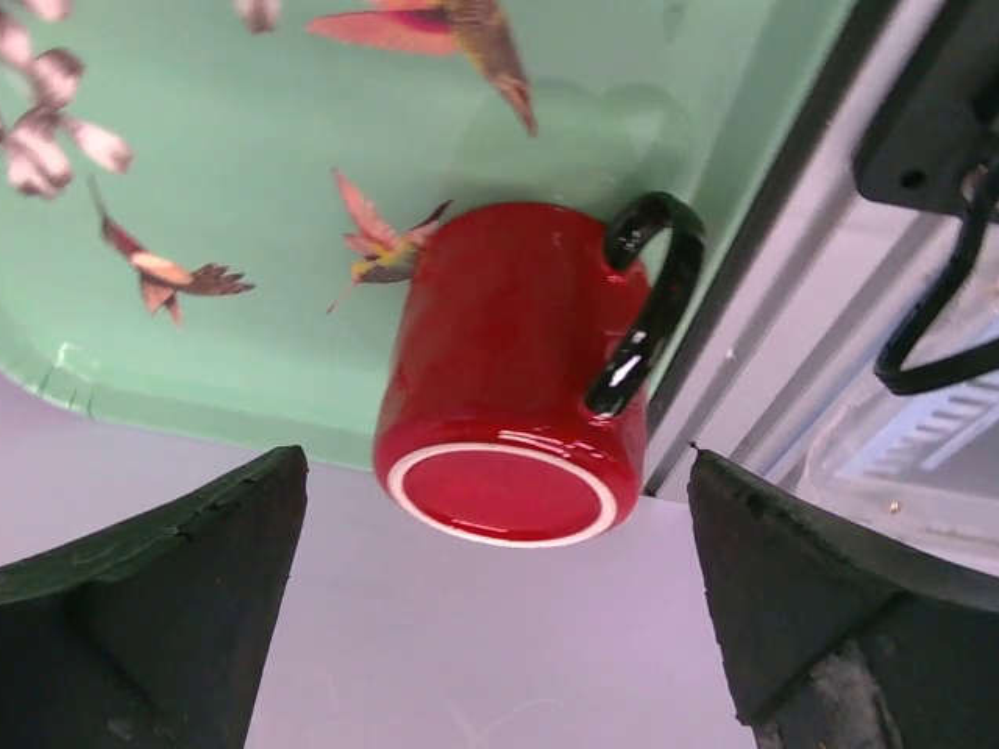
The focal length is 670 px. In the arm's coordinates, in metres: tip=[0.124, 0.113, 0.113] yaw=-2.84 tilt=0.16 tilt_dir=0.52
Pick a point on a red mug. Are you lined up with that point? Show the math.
Red mug: pixel (511, 390)
Spot straight below the gripper: (548, 184)
Gap right in the image ≈ -0.001 m
Gap up in the image ≈ -0.012 m
Image right, in the arm's axes = (cos(yaw), sin(yaw)) = (cos(-2.84), sin(-2.84)) = (-0.955, -0.297)
Image up, in the arm's axes = (-sin(yaw), cos(yaw)) = (0.297, -0.955)
Move = gap right * image right + gap up * image up = -0.001 * (-0.955, -0.297) + (-0.012) * (0.297, -0.955) = (-0.003, 0.012) m
Goal = tip + move = (0.124, 0.113) + (-0.003, 0.012) = (0.121, 0.125) m
Distance to move = sqrt((-0.003)^2 + 0.012^2) = 0.012 m
Lined up (within 0.02 m)? 0.012 < 0.02, so yes
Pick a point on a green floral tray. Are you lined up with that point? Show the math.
Green floral tray: pixel (230, 188)
Spot straight below the gripper: (548, 184)
Gap right in the image ≈ -0.111 m
Gap up in the image ≈ -0.013 m
Image right, in the arm's axes = (cos(yaw), sin(yaw)) = (cos(-2.84), sin(-2.84)) = (-0.955, -0.297)
Image up, in the arm's axes = (-sin(yaw), cos(yaw)) = (0.297, -0.955)
Move = gap right * image right + gap up * image up = -0.111 * (-0.955, -0.297) + (-0.013) * (0.297, -0.955) = (0.102, 0.045) m
Goal = tip + move = (0.124, 0.113) + (0.102, 0.045) = (0.226, 0.158) m
Distance to move = sqrt(0.102^2 + 0.045^2) = 0.111 m
Lined up (within 0.02 m)? 0.111 >= 0.02, so no
